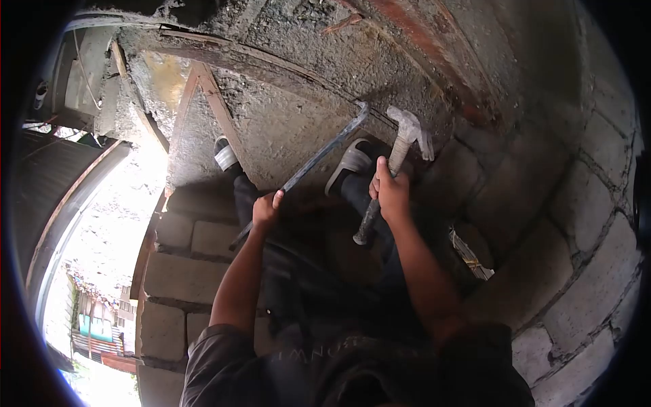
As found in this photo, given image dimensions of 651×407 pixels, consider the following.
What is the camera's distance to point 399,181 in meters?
0.38

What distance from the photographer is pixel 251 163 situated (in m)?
0.71

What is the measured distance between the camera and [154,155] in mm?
1417

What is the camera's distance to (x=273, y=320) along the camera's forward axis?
458 mm

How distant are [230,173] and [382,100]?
0.83m

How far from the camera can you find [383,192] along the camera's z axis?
37.9 centimetres

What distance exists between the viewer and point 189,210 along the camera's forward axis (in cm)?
78.7

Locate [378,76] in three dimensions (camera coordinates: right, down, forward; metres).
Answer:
(0.117, -0.320, 0.445)

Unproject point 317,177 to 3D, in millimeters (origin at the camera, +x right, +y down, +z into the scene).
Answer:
(-61, -107, 847)

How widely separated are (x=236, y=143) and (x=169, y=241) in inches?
18.82

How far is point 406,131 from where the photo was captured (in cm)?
32.4

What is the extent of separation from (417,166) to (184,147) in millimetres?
1012

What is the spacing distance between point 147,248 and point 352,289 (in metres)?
0.79

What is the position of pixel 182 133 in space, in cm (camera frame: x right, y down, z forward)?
(-66.2, -31.1, 70.9)

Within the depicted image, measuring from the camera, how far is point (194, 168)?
827 millimetres

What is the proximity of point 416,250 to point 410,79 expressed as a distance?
446 mm

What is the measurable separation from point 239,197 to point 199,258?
30.3 cm

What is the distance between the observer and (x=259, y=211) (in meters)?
0.55
